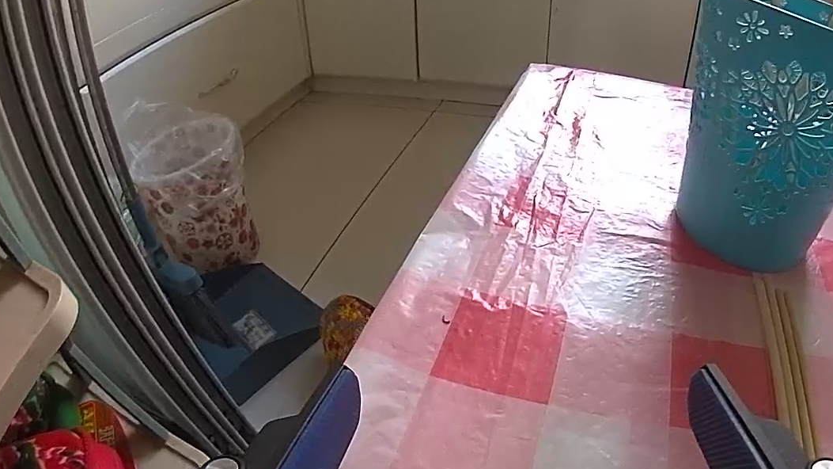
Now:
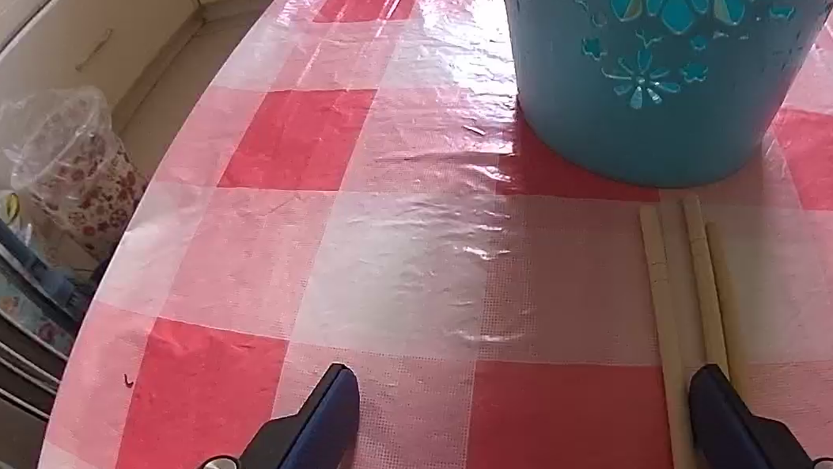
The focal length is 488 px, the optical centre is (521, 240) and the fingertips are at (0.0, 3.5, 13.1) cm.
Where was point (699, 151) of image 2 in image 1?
[776, 252]
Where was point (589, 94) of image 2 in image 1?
[728, 214]
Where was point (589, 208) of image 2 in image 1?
[718, 275]
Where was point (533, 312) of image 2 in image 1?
[697, 317]
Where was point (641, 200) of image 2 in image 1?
[745, 275]
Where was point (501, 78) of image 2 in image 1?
[665, 200]
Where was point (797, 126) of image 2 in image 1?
[826, 248]
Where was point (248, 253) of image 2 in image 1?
[530, 265]
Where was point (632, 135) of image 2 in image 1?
[745, 240]
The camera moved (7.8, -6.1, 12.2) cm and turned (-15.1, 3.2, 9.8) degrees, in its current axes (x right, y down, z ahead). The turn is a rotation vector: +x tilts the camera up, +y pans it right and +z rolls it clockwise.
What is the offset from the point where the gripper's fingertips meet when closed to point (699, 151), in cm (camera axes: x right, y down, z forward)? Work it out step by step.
Match in image 1: (776, 252)
Lens distortion: noticeable, but triangulation still works here
Without the rotation = (776, 252) rotated by (15.1, -3.2, -9.8) degrees = (739, 81)
Disparity in y = 81 − 151 = -70 px
Pixels from centre = 81 − 240 = -159 px
Depth = (focal length × move down − pixels from centre × move ahead) / disparity = (488 × (-6.1) − (-159) × 12.2) / (-70) = (-2976.8 − (-1939.8)) / (-70) = -1037 / (-70) = 14.8 cm
Right of the camera ≈ 5.8 cm
Down from the camera ≈ -2.9 cm
From the fingertips = (right, down, depth) − fingertips = (5.8, -2.9, 14.8) − (0.0, 3.5, 13.1) = (5.8, -6.4, 1.7) cm
Between the fingers? no
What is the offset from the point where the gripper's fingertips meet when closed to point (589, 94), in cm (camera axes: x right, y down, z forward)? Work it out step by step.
Match in image 1: (728, 214)
Lens distortion: too large to triangulate
Depth by eye ≈ 13.7 cm
Right of the camera ≈ 2.0 cm
Down from the camera ≈ -4.3 cm
From the fingertips = (right, down, depth) − fingertips = (2.0, -4.3, 13.7) − (0.0, 3.5, 13.1) = (2.0, -7.8, 0.6) cm
Between the fingers? no
